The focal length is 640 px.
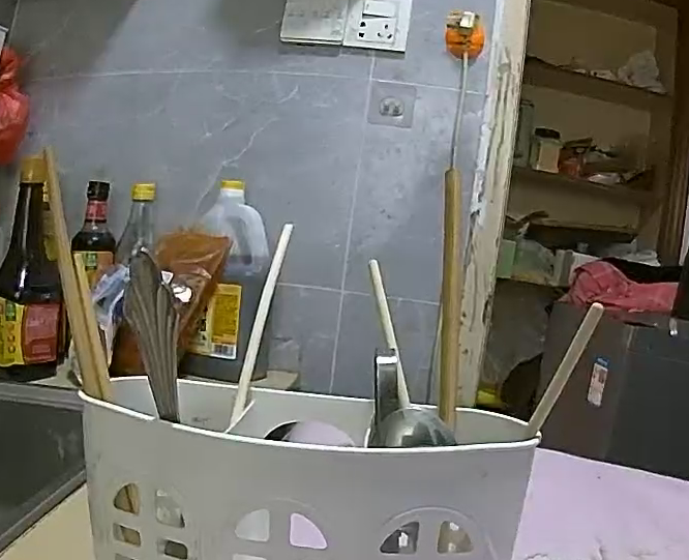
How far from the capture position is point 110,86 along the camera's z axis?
2.912 ft

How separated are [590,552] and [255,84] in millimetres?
728

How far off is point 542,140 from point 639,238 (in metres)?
0.478

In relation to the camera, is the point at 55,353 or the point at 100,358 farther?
the point at 55,353

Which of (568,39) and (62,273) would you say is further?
(568,39)

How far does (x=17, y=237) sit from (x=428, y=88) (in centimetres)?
56.2

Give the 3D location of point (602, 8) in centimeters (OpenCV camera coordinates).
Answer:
(91.6, -107.2, 209.8)

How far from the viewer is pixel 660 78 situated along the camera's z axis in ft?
6.668

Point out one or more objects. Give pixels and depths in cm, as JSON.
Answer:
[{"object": "metal spoon", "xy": [154, 331], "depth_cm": 20.4}, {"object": "ladle", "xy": [408, 424], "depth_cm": 24.8}, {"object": "white slotted utensil holder", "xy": [309, 547], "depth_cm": 21.3}]

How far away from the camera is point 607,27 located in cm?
210.8

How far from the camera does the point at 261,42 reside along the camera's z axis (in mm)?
864

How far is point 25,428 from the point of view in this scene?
0.627 m

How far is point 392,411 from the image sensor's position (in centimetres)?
25.6

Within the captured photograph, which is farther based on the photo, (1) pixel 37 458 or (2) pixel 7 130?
(2) pixel 7 130

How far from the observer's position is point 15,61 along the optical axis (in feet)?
2.718

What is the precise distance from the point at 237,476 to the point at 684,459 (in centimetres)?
128.0

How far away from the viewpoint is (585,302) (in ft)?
5.986

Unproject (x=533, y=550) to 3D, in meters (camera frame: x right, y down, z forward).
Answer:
(0.131, 0.181, 0.394)
